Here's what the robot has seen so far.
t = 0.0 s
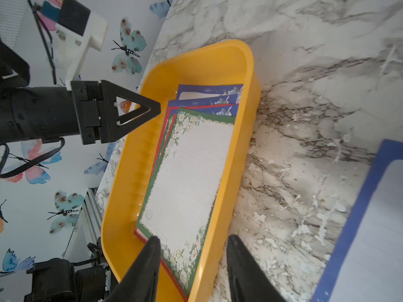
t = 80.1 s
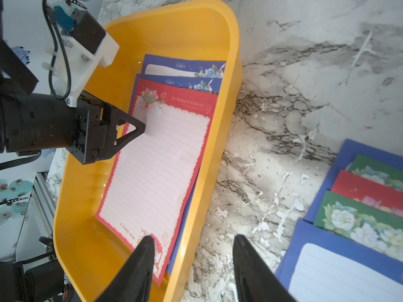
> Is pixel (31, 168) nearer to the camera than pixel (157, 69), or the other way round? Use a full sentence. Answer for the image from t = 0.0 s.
Between pixel (31, 168) and pixel (157, 69), the nearer to the camera turns out to be pixel (157, 69).
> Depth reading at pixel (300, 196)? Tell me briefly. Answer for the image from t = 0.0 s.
The camera sees pixel (300, 196) at a depth of 20.1 cm.
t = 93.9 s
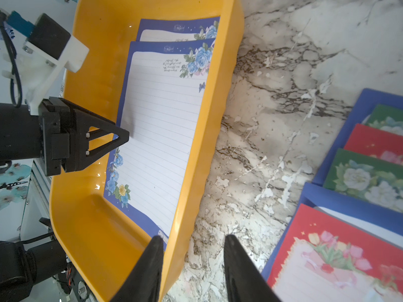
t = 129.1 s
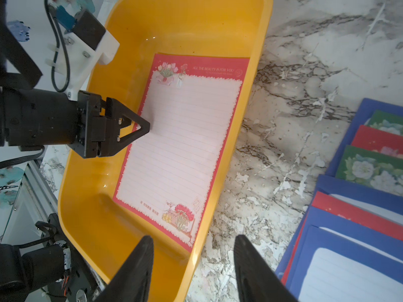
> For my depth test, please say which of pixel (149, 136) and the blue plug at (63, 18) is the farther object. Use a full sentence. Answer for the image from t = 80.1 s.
Of pixel (149, 136) and the blue plug at (63, 18), the one sitting further away is pixel (149, 136).
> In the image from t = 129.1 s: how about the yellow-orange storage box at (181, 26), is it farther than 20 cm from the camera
Yes.
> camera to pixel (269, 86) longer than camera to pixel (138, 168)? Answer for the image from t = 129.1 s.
No.
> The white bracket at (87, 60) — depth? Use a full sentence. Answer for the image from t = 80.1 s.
Relative to the camera, the white bracket at (87, 60) sits at a depth of 16.1 cm.
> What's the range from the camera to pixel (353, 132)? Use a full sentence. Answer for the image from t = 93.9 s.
The distance from the camera to pixel (353, 132) comes out to 14.3 cm.
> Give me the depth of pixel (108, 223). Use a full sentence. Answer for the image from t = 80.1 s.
Relative to the camera, pixel (108, 223) sits at a depth of 29.0 cm.
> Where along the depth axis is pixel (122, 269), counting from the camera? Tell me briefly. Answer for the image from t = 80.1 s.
The z-distance from the camera to pixel (122, 269) is 6.8 cm.
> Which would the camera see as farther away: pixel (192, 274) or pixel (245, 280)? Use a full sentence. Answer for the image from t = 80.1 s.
Of the two, pixel (192, 274) and pixel (245, 280), the farther is pixel (192, 274).
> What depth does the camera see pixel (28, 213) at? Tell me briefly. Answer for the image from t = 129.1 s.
The image puts pixel (28, 213) at a depth of 41.2 cm.
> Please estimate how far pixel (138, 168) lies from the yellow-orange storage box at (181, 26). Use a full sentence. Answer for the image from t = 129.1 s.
The estimated distance from the yellow-orange storage box at (181, 26) to pixel (138, 168) is 21.7 cm.
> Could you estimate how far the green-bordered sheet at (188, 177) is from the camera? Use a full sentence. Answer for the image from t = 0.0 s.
Along the camera's viewing axis, the green-bordered sheet at (188, 177) is 30.0 cm out.
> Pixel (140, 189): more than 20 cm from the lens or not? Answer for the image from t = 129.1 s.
Yes.
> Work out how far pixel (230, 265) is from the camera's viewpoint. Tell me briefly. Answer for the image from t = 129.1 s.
The distance between the lens and pixel (230, 265) is 21.1 cm.
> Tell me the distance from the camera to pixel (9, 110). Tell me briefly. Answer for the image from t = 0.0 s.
The range from the camera to pixel (9, 110) is 14.2 cm.
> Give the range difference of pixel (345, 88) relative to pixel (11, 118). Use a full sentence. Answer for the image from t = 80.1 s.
How much farther pixel (345, 88) is than pixel (11, 118) from the camera: 4.4 cm.
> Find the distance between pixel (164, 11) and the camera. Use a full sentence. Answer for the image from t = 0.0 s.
Seen from the camera, pixel (164, 11) lies at a depth of 54.9 cm.
